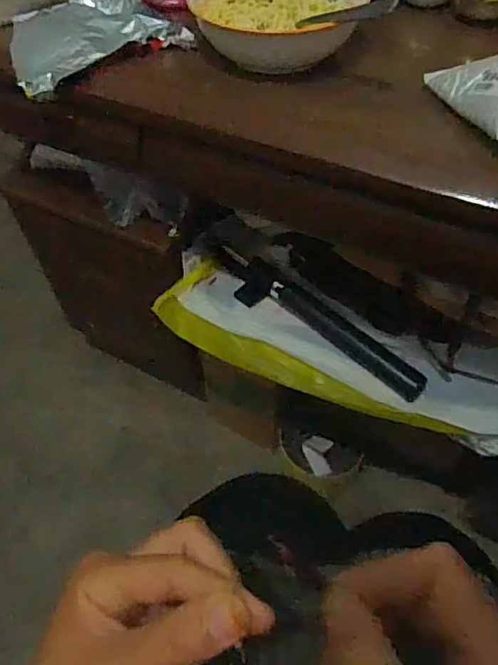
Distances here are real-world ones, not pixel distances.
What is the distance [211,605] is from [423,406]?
517mm

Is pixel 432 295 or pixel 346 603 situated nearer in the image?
pixel 346 603

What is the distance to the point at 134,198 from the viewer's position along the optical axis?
0.699m

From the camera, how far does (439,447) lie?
0.892 m

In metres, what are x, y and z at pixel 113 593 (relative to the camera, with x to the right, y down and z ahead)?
(-0.057, 0.108, 0.245)

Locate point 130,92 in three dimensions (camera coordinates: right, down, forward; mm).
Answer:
(-132, -266, 584)

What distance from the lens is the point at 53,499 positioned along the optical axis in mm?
1059

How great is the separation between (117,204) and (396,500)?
625 millimetres

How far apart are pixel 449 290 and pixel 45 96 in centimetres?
49.3

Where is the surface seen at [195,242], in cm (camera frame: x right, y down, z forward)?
(-7.3, -12.3, 73.6)

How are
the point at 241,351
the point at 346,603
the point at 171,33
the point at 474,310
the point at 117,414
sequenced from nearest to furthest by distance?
the point at 346,603
the point at 171,33
the point at 474,310
the point at 241,351
the point at 117,414

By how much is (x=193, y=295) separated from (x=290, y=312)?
0.132 m

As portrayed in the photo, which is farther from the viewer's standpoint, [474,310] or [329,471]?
[329,471]

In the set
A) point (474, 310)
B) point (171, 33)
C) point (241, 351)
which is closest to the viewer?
point (171, 33)

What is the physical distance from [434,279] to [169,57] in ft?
1.296

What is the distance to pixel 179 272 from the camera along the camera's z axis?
75.9 cm

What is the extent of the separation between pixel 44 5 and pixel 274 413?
680 mm

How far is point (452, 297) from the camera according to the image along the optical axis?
648 mm

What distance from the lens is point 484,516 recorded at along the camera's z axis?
880 millimetres

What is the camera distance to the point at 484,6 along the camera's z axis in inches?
22.97

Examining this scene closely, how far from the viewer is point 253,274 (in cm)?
75.4

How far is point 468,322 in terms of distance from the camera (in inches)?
25.40

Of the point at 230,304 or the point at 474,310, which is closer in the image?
the point at 474,310
